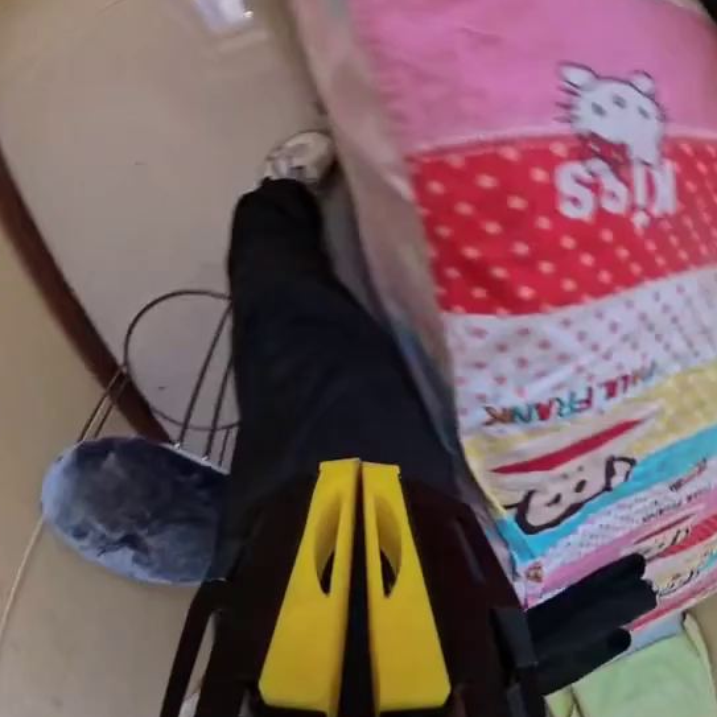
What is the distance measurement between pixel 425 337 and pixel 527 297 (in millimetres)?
97

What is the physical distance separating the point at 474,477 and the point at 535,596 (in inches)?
13.14

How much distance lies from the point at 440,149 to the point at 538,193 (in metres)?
0.064

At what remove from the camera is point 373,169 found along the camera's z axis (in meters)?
0.279

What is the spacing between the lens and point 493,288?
0.800ft

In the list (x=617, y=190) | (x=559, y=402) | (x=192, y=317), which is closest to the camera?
(x=617, y=190)

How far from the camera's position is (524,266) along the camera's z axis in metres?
0.232

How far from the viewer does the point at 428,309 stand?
295 millimetres

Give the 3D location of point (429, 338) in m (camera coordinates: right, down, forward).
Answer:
(0.059, -0.018, 0.310)

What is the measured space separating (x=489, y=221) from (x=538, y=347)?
100 millimetres

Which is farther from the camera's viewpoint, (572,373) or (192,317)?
(192,317)

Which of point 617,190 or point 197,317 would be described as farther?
point 197,317

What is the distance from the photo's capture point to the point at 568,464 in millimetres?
332

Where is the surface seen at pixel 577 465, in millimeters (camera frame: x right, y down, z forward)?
(232, 99, 338)

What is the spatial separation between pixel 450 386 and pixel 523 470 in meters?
0.121

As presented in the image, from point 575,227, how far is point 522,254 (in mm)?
42

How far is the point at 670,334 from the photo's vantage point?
27.5 centimetres

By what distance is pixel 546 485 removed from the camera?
1.115 feet

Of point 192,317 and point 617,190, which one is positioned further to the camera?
point 192,317

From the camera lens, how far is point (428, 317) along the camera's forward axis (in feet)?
0.979

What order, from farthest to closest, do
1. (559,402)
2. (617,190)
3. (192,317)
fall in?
(192,317)
(559,402)
(617,190)

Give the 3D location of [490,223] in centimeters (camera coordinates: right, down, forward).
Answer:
(8.0, -8.8, 22.5)

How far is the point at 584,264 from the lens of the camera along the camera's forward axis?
231 mm
